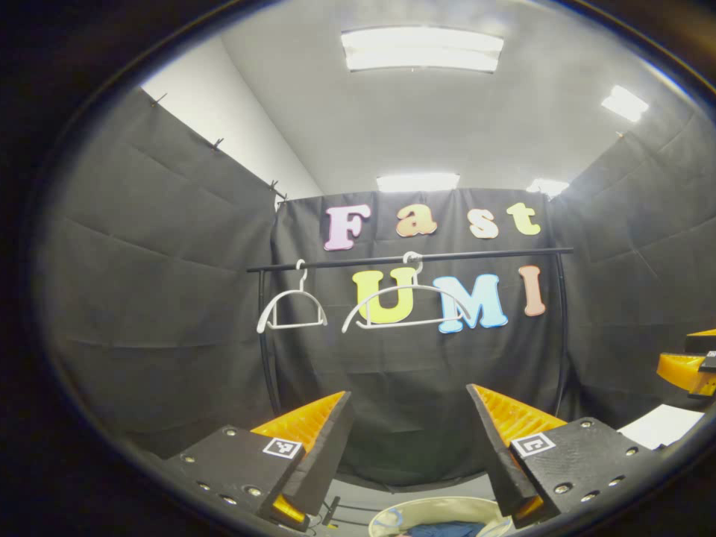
depth from camera for the surface at column 456, row 165
[millimeters] Reply in plain English. Looks like 2333 millimetres.
Please tell me the depth of the surface at column 300, row 337 as seen from the camera. [millimeters] Reply in plain English. Its depth is about 1156 millimetres.
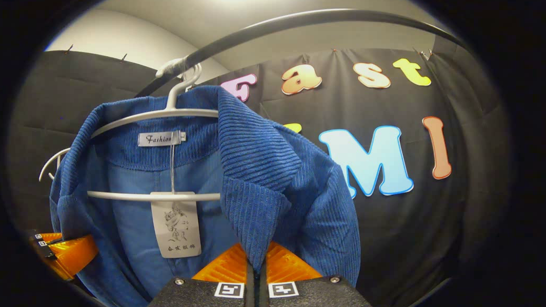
depth from camera for the surface at column 254, row 172
[millimeters] Reply in plain English. Looks like 117 millimetres.
Please tell me the depth of the surface at column 165, row 227 as seen from the camera. [millimeters] Reply in plain English. Its depth is about 129 millimetres.
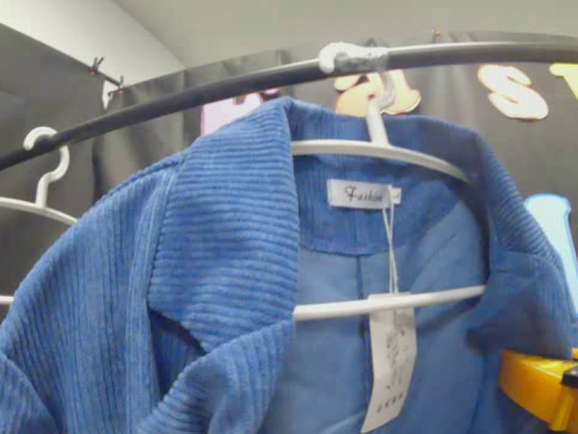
depth from camera for the surface at column 71, row 91
[millimeters] Reply in plain English. Looks like 1094 millimetres.
Please tell me the depth of the surface at column 417, row 112 as seen from the camera. [millimeters] Reply in plain English. Its depth is about 951 millimetres.
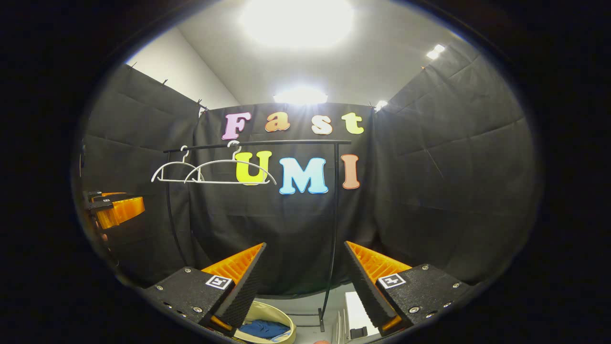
depth from camera for the surface at column 200, row 201
[millimeters] Reply in plain English. Looks like 982 millimetres.
Please tell me the depth of the surface at column 244, row 90 as seen from the camera. [millimeters] Reply in plain English. Its depth is about 2202 millimetres.
